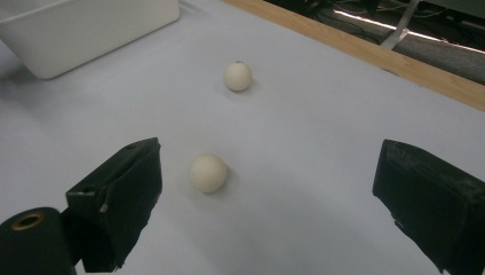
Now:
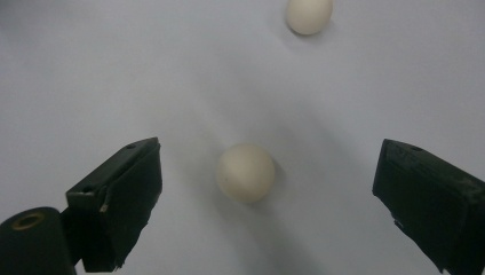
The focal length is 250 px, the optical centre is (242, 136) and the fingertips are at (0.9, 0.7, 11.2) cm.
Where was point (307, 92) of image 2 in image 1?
[247, 123]
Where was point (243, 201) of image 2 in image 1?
[207, 190]
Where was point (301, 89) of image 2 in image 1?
[243, 122]
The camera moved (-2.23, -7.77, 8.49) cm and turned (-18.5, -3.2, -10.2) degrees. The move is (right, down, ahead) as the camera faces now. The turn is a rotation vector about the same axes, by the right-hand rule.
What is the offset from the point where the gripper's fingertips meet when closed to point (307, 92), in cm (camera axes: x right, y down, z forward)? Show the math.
Match in image 1: (247, 123)
Lens distortion: small
Without the rotation = (247, 123) rotated by (18.5, 3.2, 10.2) degrees = (272, 40)
Shift in y = 40 - 92 = -52 px
Pixels from centre = 40 - 136 = -96 px
Depth = (focal length * move down - pixels from centre * move ahead) / shift = (250 * (-7.77) - (-96) * 8.49) / (-52) = (-1942.5 - (-815.04)) / (-52) = -1127.46 / (-52) = 21.7 cm
Right of the camera = (x - centre x) * depth / focal length = (307 - 242) * 21.7 / 250 = 5.6 cm
Down from the camera = (y - centre y) * depth / focal length = (92 - 136) * 21.7 / 250 = -3.8 cm
From the fingertips = (right, down, depth) - fingertips = (5.6, -3.8, 21.7) - (0.9, 0.7, 11.2) = (4.7, -4.5, 10.5) cm
If I closed now, would that point be between the fingertips? no
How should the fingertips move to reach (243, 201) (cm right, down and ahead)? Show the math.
Match in image 1: (207, 190)
Lens distortion: small
Without the rotation = (207, 190) rotated by (18.5, 3.2, 10.2) degrees = (220, 103)
Shift in y = 103 - 201 = -98 px
Pixels from centre = 103 - 136 = -33 px
Depth = (focal length * move down - pixels from centre * move ahead) / shift = (250 * (-7.77) - (-33) * 8.49) / (-98) = (-1942.5 - (-280.17)) / (-98) = -1662.33 / (-98) = 17.0 cm
Right of the camera = (x - centre x) * depth / focal length = (243 - 242) * 17.0 / 250 = 0.1 cm
Down from the camera = (y - centre y) * depth / focal length = (201 - 136) * 17.0 / 250 = 4.4 cm
From the fingertips = (right, down, depth) - fingertips = (0.1, 4.4, 17.0) - (0.9, 0.7, 11.2) = (-0.8, 3.7, 5.8) cm
If I closed now, would that point be between the fingertips? no
